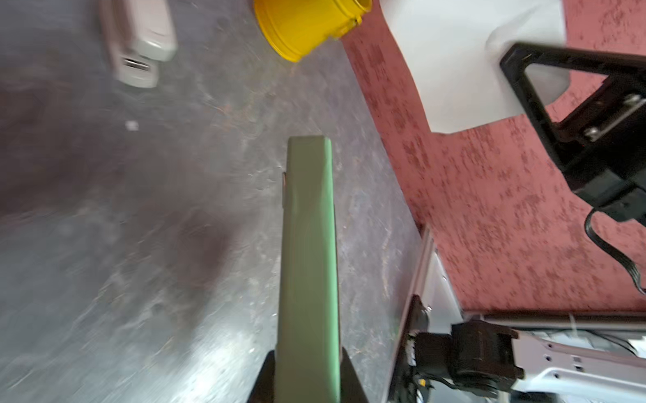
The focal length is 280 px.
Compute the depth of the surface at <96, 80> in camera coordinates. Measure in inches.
The camera is 7.5 inches from the surface at <96, 80>.
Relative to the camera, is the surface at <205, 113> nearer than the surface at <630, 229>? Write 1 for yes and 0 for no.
1
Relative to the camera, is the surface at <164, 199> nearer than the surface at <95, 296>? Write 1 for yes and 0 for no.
0
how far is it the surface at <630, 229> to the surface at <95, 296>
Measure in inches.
About 32.0 inches.
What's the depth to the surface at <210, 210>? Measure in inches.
Approximately 9.5 inches.
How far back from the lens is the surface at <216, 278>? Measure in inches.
It's roughly 9.1 inches from the lens.
